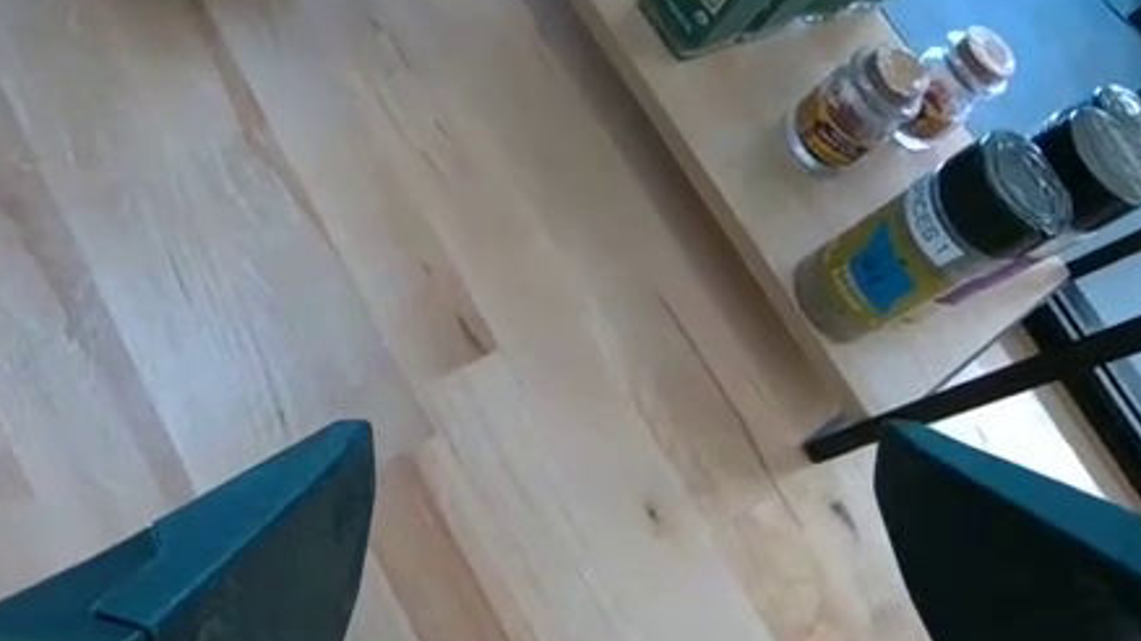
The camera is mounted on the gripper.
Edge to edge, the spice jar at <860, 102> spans 3.9 cm.
